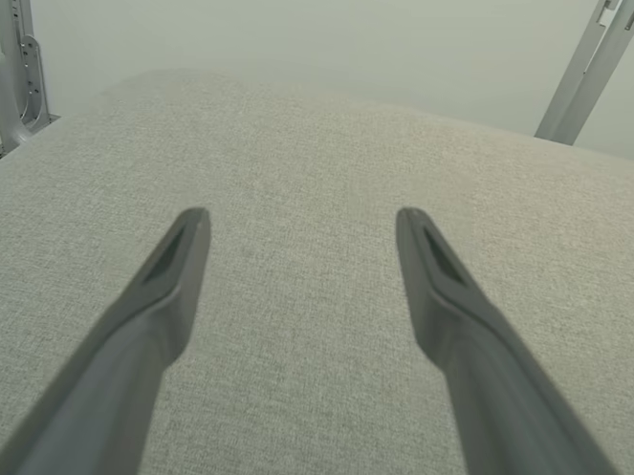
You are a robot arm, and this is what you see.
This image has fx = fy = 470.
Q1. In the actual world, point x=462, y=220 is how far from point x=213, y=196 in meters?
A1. 0.185

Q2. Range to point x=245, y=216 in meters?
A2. 0.314

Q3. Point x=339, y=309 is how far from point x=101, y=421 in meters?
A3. 0.213

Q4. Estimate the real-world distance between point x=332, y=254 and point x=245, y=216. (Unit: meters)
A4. 0.065

